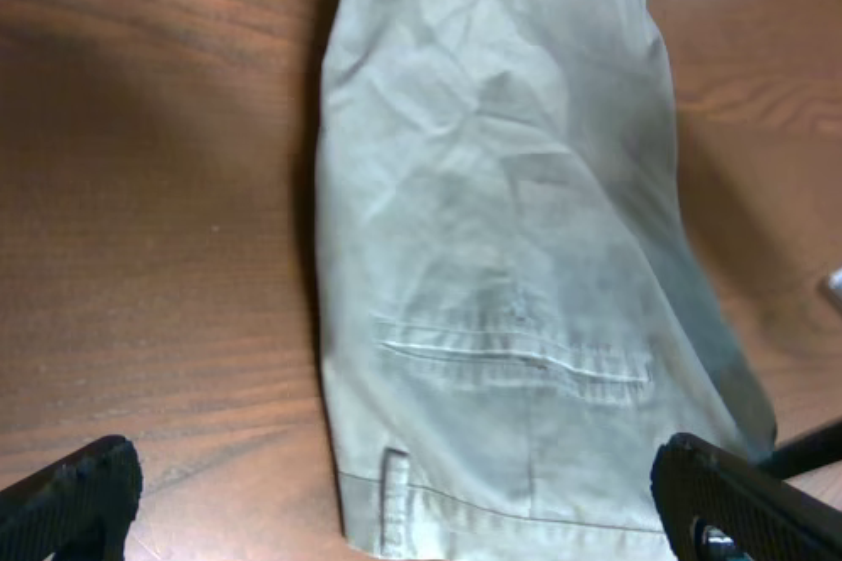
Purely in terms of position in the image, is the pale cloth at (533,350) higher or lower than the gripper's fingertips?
higher
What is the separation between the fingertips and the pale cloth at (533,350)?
approx 0.240 m
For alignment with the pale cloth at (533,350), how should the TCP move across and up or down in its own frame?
right by 0.079 m; down by 0.112 m
